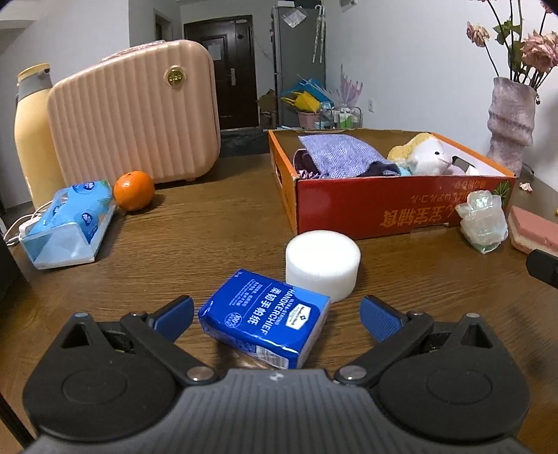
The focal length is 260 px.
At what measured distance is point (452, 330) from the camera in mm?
81

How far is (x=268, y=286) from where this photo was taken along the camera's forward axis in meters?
0.179

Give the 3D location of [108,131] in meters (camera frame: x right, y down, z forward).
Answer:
(-0.271, -0.163, 0.330)

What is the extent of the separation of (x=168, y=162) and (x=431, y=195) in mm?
370

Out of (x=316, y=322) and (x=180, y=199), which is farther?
(x=180, y=199)

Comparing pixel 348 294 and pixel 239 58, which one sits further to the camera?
pixel 239 58

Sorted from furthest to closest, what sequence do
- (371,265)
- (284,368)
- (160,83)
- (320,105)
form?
(320,105)
(160,83)
(371,265)
(284,368)

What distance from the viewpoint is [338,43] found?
6.436 feet

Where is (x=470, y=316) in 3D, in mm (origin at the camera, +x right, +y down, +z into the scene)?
(81, 35, 83)

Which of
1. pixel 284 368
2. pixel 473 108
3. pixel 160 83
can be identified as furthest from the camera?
pixel 473 108

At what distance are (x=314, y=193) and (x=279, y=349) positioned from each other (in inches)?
5.33

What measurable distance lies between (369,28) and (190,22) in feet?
11.655

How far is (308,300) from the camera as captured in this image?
6.59 inches

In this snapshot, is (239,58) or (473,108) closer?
(473,108)

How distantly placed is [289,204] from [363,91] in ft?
6.254

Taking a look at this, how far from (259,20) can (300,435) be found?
4.931 m

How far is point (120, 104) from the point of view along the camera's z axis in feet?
1.023

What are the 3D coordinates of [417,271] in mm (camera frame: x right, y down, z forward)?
(131, 36, 218)

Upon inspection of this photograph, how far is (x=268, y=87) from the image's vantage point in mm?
4074

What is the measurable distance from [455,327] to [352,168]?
182 mm

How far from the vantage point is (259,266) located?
0.239 meters

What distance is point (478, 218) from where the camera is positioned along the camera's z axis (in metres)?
0.214

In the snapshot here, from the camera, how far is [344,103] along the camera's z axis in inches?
82.80
